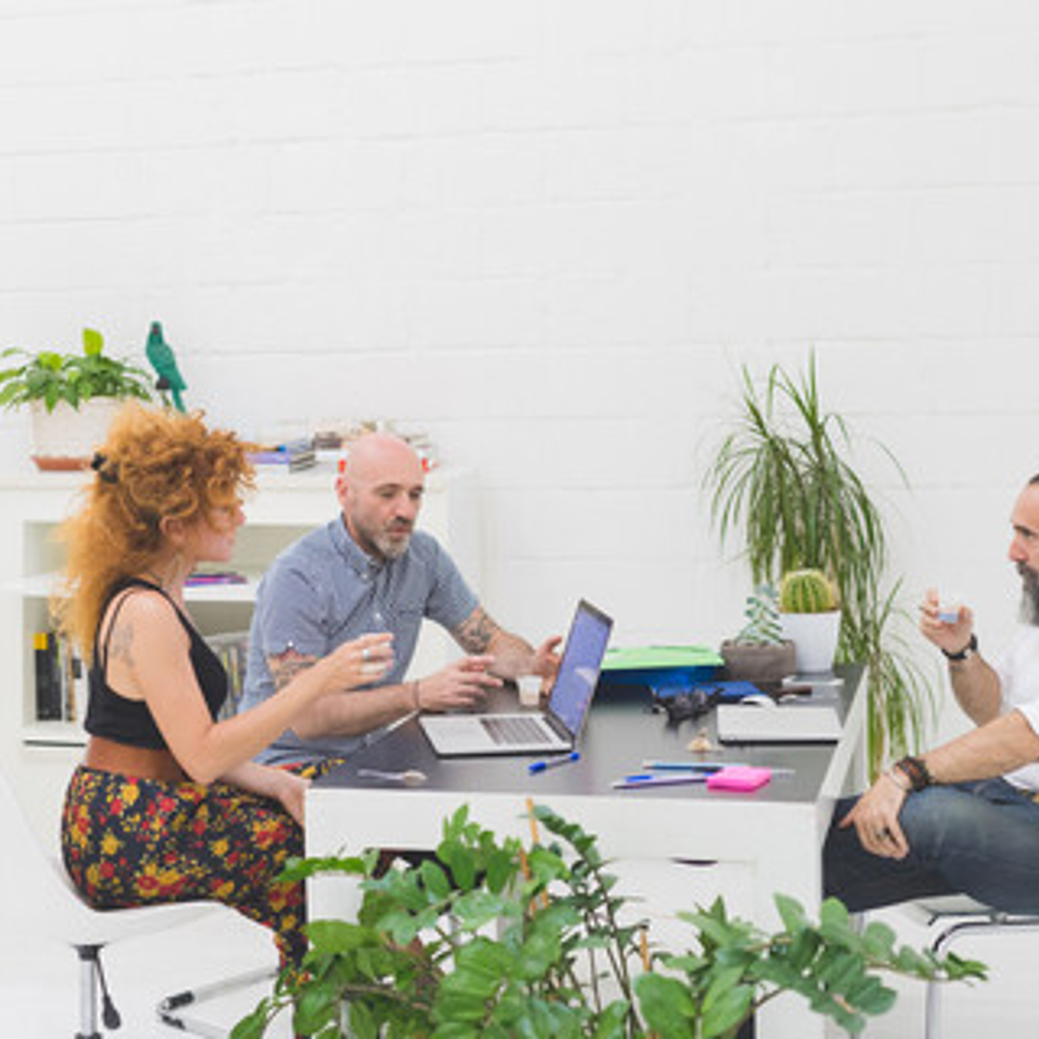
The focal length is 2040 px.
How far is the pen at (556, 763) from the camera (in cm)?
325.0
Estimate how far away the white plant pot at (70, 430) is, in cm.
543.8
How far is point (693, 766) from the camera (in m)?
3.161
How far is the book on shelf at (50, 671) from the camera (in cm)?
548.8
